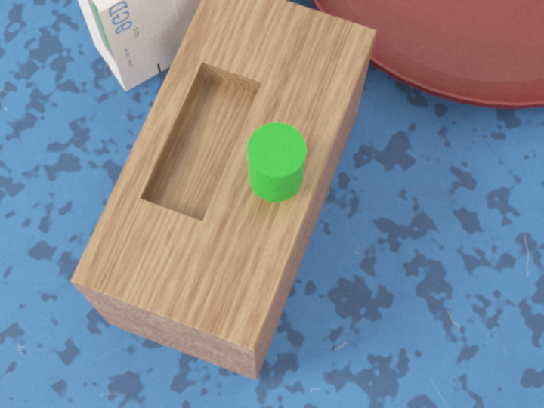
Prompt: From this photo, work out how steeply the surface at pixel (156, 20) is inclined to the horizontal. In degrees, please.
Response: 90

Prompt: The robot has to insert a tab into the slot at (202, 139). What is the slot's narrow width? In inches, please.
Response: 1.0

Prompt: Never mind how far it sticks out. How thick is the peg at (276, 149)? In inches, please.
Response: 0.8

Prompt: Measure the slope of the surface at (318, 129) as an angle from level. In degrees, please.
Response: 0

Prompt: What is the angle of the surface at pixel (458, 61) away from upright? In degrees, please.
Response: 90

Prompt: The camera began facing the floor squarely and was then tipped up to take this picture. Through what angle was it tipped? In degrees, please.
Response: 19

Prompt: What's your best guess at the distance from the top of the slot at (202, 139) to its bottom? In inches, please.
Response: 0.5

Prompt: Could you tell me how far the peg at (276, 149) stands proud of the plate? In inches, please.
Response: 1.0

